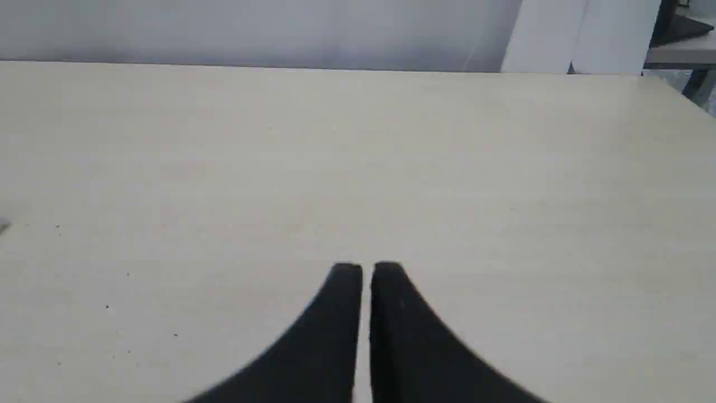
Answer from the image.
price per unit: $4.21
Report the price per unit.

$4.21

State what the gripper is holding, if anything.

nothing

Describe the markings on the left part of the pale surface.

a few small dark specks

Tell me how far into the scene the grey wall at x=251, y=27 sits, measured from the camera. Tell me briefly.

Estimated at 65.6 centimetres.

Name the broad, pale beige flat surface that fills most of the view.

a tabletop

